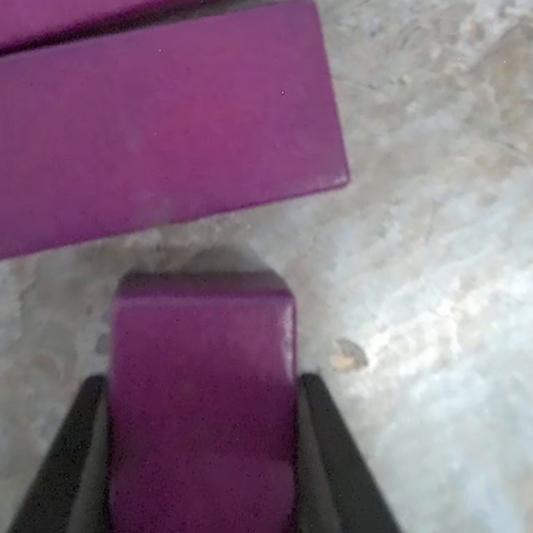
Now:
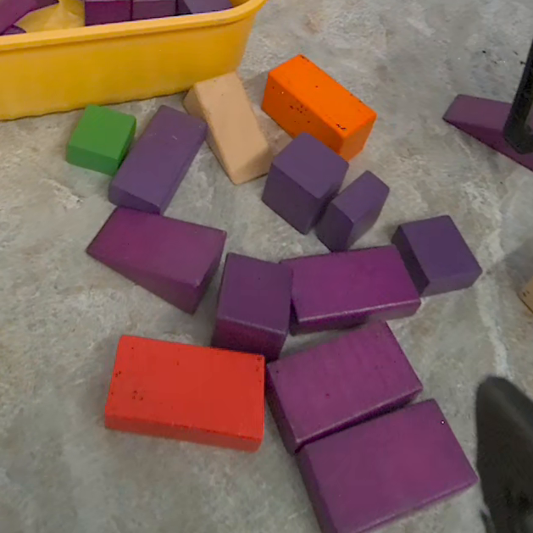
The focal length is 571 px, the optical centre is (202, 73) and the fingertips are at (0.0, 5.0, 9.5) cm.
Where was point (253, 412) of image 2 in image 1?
out of view
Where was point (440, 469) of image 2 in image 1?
[265, 150]
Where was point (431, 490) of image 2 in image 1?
[226, 190]
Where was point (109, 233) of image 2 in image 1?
out of view
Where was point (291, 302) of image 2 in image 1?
out of view
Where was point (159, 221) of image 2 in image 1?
out of view
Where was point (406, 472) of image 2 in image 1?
[180, 148]
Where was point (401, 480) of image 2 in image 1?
[160, 164]
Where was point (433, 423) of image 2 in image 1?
[291, 51]
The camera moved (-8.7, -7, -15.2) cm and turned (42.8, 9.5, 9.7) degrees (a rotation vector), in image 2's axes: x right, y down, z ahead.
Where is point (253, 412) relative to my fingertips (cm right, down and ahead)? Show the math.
Match in image 1: out of view, so can't triangulate
Depth ≈ 21.9 cm
Right of the camera ≈ 2.0 cm
Down from the camera ≈ 12.2 cm
From the fingertips = (right, down, depth) - fingertips = (2.0, 12.2, 21.9) - (0.0, 5.0, 9.5) = (2.0, 7.2, 12.4) cm
Between the fingers? no
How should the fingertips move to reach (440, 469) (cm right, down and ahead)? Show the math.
Match in image 1: (265, 150)
Lens distortion: small, but non-square pixels can throw off triangulation
Depth ≈ 21.3 cm
Right of the camera ≈ 8.9 cm
Down from the camera ≈ 13.8 cm
From the fingertips = (right, down, depth) - fingertips = (8.9, 13.8, 21.3) - (0.0, 5.0, 9.5) = (8.9, 8.8, 11.8) cm
Between the fingers? no
